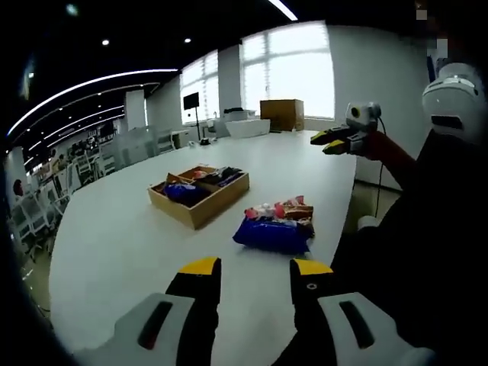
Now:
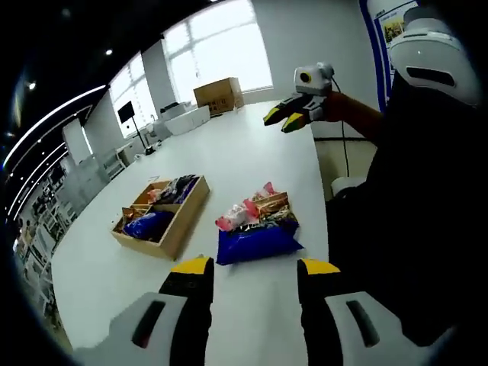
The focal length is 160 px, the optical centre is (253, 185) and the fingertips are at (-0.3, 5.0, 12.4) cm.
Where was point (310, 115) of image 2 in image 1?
[351, 145]
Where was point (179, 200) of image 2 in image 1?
[221, 184]
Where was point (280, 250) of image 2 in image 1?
[290, 247]
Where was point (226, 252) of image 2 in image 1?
[245, 233]
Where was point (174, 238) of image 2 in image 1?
[203, 213]
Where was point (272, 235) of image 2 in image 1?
[288, 234]
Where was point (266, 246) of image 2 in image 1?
[280, 239]
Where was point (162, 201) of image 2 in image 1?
[205, 180]
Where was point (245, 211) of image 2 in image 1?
[273, 210]
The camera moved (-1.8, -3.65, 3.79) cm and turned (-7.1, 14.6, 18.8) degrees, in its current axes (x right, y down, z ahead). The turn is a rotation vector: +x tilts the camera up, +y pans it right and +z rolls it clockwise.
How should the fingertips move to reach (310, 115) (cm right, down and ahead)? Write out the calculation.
Same point in image 1: (351, 145)
Lens distortion: too large to triangulate
Depth ≈ 26.9 cm
Right of the camera ≈ 10.9 cm
Down from the camera ≈ -13.2 cm
From the fingertips = (right, down, depth) − fingertips = (10.9, -13.2, 26.9) − (-0.3, 5.0, 12.4) = (11.2, -18.2, 14.5) cm
Between the fingers? no
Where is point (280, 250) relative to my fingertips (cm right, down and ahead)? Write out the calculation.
Same point in image 1: (290, 247)
Lens distortion: small
Without the rotation = (290, 247) rotated by (7.1, -14.6, -18.8) degrees = (262, 216)
Parallax in y = 216 − 250 = -34 px
Pixels from centre = 216 − 185 = 31 px
Depth = (focal length × move down − pixels from centre × move ahead) ÷ parallax = (160 × (-3.65) − 31 × 3.79) ÷ (-34) = (-584 − 117.49) ÷ (-34) = -701.49 ÷ (-34) = 20.6 cm
Right of the camera ≈ 3.8 cm
Down from the camera ≈ 9.0 cm
From the fingertips = (right, down, depth) − fingertips = (3.8, 9.0, 20.6) − (-0.3, 5.0, 12.4) = (4.1, 4.0, 8.2) cm
Between the fingers? no
